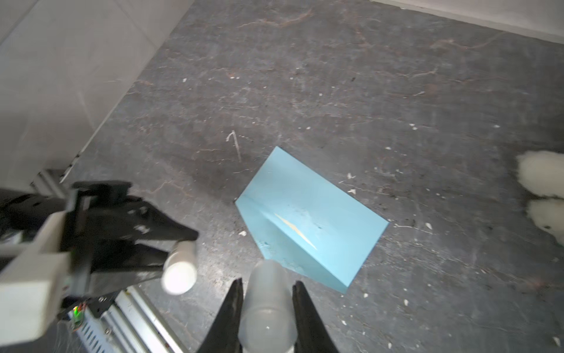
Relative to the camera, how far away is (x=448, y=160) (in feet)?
0.989

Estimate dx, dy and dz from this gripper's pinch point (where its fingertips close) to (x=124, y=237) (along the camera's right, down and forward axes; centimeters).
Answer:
(-12.4, -0.2, 7.6)

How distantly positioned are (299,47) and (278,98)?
12.1cm

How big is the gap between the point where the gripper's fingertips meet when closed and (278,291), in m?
0.015

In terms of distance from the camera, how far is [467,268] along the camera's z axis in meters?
0.264

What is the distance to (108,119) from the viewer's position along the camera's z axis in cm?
51.6

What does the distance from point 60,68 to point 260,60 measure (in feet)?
1.573

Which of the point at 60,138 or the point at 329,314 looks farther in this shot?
the point at 60,138

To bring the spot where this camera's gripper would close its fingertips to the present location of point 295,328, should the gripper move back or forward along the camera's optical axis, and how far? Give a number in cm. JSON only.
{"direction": "back", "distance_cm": 2.2}

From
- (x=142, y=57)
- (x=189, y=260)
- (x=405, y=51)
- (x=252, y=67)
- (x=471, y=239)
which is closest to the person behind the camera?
(x=189, y=260)

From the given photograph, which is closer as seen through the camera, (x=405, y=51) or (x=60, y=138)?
(x=405, y=51)

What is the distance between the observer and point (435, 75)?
13.32 inches

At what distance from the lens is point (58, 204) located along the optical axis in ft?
0.601

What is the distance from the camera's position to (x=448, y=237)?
27.7 cm

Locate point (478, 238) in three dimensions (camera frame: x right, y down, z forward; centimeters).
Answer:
(28.6, 7.9, 26.9)

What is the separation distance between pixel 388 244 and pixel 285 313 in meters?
0.282

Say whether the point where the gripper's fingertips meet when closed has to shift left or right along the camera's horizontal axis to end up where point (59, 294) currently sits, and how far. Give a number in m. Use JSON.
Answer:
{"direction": "left", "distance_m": 0.124}

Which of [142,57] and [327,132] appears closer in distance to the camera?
[327,132]

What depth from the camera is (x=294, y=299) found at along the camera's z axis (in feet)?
0.264

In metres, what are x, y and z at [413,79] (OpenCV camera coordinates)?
(0.252, -0.160, 0.346)

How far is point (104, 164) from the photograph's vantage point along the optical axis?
47.8cm

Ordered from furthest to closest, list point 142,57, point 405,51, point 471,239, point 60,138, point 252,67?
point 142,57, point 60,138, point 252,67, point 405,51, point 471,239

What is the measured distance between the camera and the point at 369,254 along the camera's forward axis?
0.968 feet

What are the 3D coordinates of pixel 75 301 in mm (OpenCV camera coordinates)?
(-163, 98, 166)

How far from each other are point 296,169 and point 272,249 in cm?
13.3

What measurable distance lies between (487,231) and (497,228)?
0.46 inches

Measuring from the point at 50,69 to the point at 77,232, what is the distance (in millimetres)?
540
